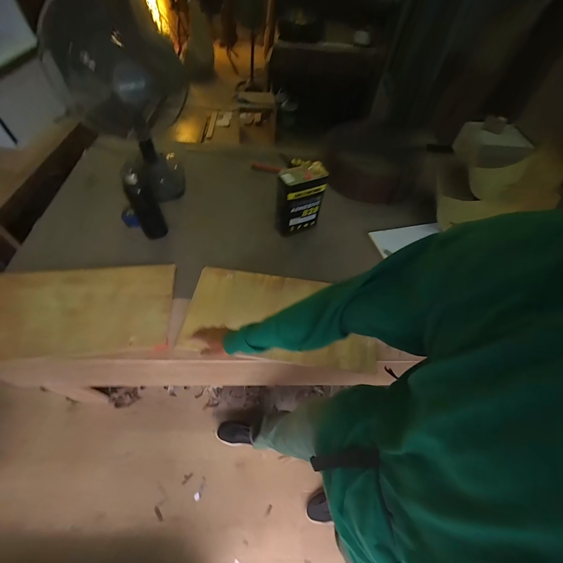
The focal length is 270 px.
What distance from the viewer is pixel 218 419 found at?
1.276m

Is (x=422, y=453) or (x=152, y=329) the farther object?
(x=152, y=329)

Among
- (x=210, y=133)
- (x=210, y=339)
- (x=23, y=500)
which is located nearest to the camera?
(x=210, y=339)

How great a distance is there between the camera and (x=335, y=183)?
56.19 inches

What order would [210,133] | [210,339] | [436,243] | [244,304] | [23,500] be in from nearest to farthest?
[436,243]
[210,339]
[244,304]
[23,500]
[210,133]

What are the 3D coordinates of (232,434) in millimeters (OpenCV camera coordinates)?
(-214, 665, 1137)

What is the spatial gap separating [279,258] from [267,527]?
109.3 cm

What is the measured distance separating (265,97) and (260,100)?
0.069 metres

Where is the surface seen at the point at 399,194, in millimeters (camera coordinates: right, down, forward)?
(583, -430, 1330)

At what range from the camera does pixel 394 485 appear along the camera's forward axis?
312mm

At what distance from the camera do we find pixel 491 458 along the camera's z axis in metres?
0.176

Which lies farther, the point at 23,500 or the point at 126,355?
the point at 23,500

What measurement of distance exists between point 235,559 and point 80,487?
70.2 cm

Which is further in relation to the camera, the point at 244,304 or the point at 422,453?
the point at 244,304

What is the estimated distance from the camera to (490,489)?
0.586 feet

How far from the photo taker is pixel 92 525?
0.996 metres

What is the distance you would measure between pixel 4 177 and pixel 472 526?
2.336 m

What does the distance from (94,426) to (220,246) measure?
1.057 meters

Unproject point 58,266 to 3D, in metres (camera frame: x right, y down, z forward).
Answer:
(-0.800, -0.052, 0.953)

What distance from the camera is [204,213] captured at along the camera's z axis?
0.945 meters

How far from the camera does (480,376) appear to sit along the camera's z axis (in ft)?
0.588

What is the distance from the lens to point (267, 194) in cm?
102.1

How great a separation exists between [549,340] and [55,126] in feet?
7.479
